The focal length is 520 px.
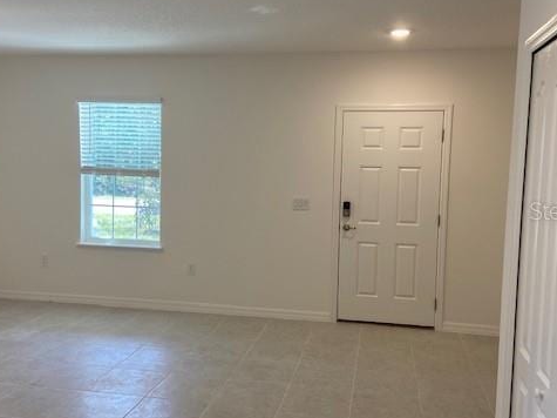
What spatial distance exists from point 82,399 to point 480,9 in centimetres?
351

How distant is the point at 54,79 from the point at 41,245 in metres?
1.73

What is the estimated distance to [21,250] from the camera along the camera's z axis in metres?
5.48

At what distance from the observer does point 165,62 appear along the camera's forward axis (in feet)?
16.6

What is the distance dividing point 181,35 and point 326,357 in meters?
2.80

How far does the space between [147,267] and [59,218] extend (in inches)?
42.0

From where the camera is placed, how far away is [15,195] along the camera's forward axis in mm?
5414

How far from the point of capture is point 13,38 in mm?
4410

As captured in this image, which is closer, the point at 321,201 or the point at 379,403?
the point at 379,403

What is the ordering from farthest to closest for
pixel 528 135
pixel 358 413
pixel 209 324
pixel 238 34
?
pixel 209 324 > pixel 238 34 > pixel 358 413 > pixel 528 135

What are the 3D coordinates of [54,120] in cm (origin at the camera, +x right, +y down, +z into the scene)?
(-229, -90, 529)

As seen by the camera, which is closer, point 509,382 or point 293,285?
point 509,382

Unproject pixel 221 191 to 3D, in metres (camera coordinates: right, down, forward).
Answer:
(-0.56, -0.17, 5.08)

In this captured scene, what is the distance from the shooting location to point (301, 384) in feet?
11.8

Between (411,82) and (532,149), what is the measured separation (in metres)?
2.87

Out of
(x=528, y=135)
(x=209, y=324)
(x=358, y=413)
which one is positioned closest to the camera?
(x=528, y=135)

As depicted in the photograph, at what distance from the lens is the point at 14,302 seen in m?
5.42

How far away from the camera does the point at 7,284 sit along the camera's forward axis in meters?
5.54

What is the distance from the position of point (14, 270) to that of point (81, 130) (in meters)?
1.68

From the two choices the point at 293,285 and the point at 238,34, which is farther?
the point at 293,285

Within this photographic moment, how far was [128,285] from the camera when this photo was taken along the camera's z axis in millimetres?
5335

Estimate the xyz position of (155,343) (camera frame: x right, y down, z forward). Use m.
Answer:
(-1.03, 1.12, 4.32)

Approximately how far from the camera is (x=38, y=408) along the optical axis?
123 inches
